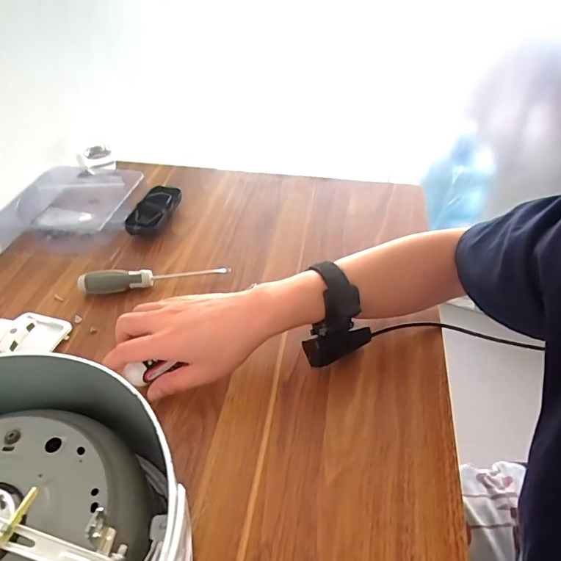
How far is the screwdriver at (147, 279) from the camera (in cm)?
54.7
